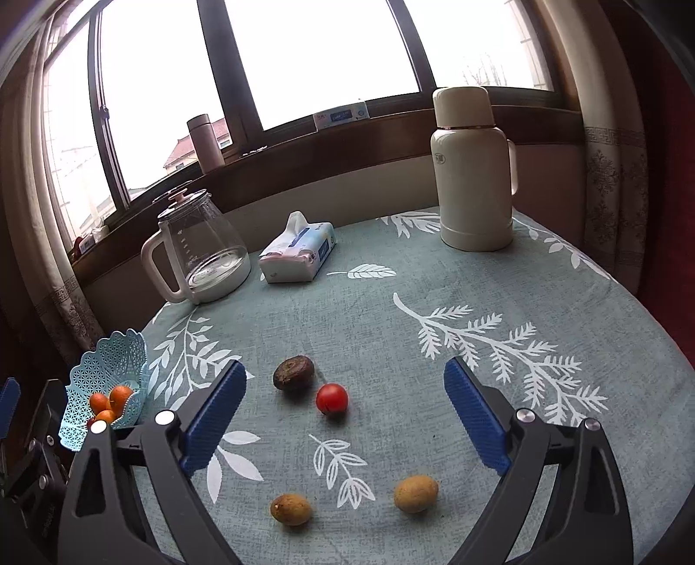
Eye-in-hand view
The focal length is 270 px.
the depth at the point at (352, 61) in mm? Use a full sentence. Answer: The distance between the camera and the point at (352, 61) comes out to 568 mm.
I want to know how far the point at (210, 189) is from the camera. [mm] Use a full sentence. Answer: From the lens, the point at (210, 189) is about 587 mm away.
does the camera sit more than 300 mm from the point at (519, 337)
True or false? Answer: false
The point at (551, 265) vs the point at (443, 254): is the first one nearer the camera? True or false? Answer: true
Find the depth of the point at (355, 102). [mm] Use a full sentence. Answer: As far as I can tell, the point at (355, 102) is 505 mm from the camera.
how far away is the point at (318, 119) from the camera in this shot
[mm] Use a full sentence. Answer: The camera is separated from the point at (318, 119) by 523 mm.
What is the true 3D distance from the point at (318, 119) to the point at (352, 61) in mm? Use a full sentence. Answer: The distance separating the point at (318, 119) and the point at (352, 61) is roughly 284 mm.
